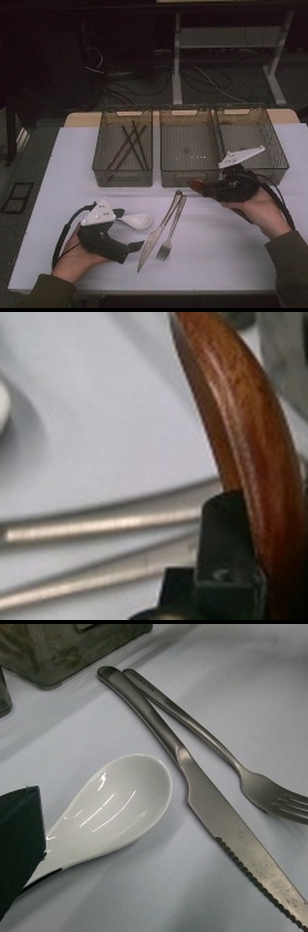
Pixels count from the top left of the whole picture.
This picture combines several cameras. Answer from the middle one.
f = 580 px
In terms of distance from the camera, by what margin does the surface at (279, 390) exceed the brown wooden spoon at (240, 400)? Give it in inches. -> Depth difference is 5.0 inches.
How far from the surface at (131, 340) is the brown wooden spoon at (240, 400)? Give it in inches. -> Approximately 7.0 inches.
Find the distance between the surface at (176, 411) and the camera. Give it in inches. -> Somewhere near 8.9 inches.
